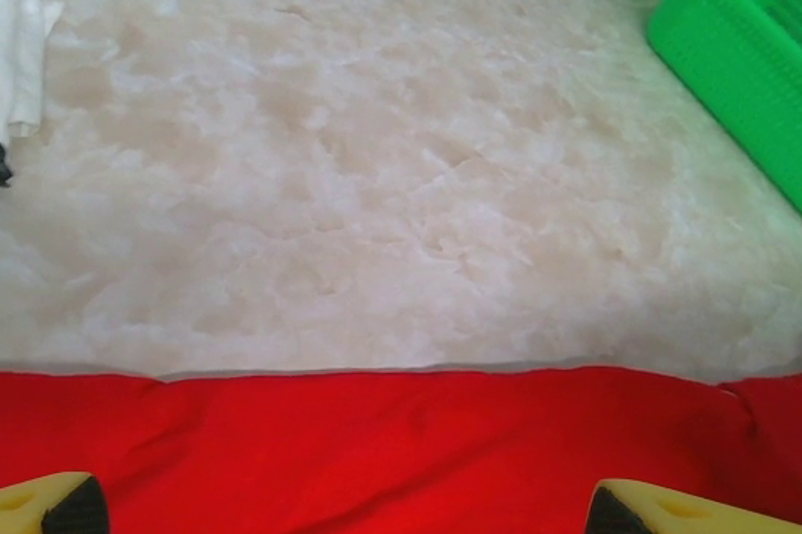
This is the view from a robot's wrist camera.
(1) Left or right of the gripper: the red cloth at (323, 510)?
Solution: Left
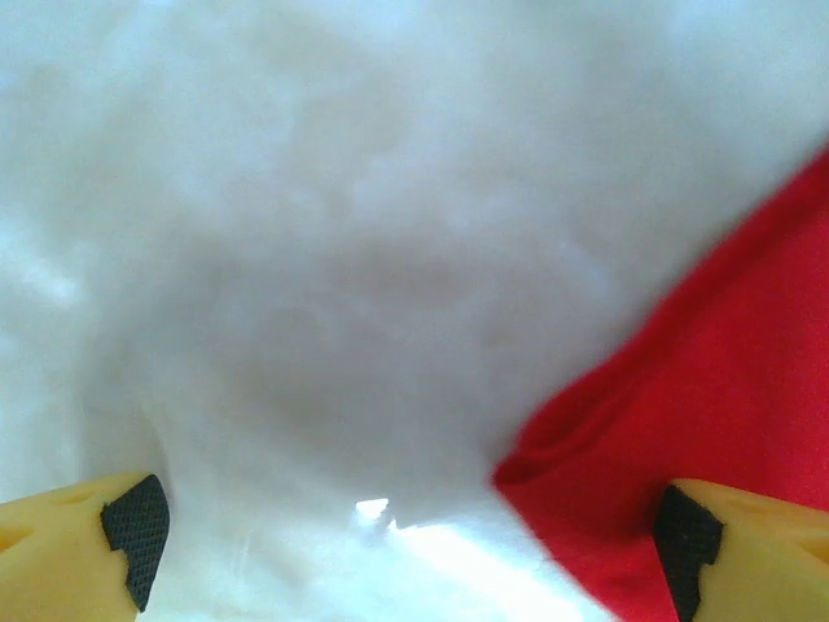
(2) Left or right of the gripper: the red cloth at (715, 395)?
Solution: Right
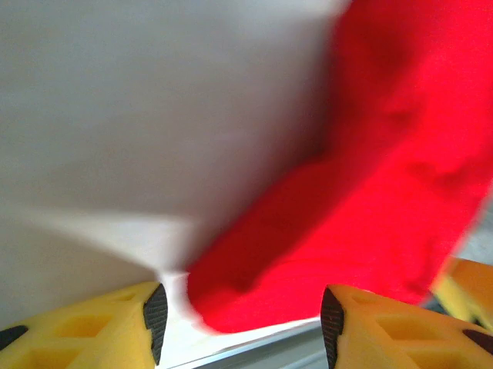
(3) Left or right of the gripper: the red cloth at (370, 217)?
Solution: Right
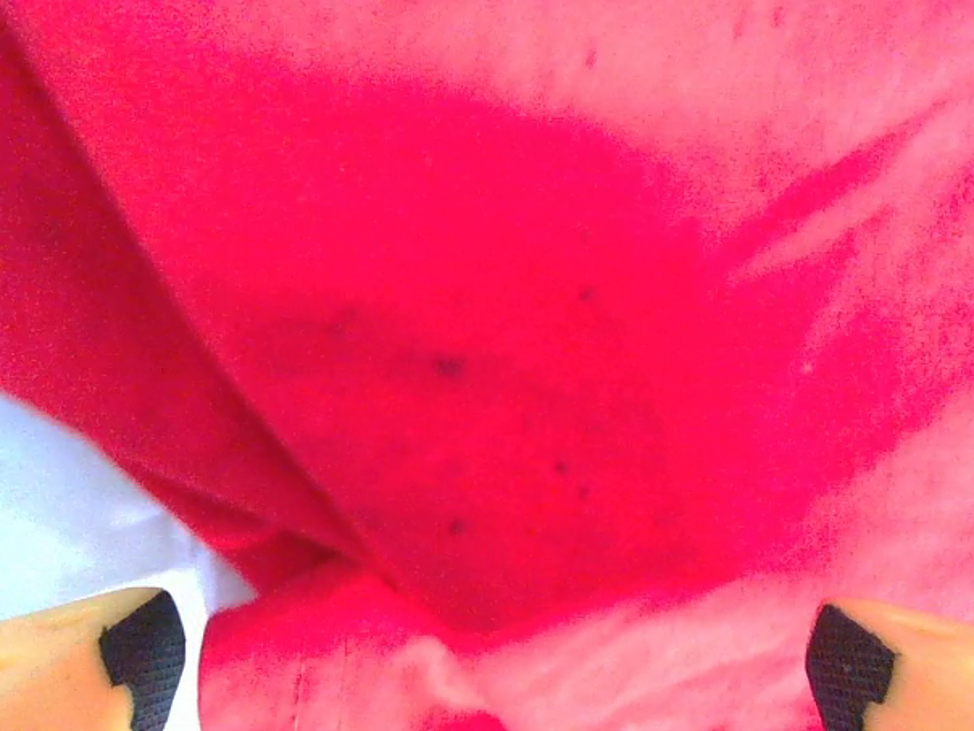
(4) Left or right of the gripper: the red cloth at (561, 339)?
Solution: Right
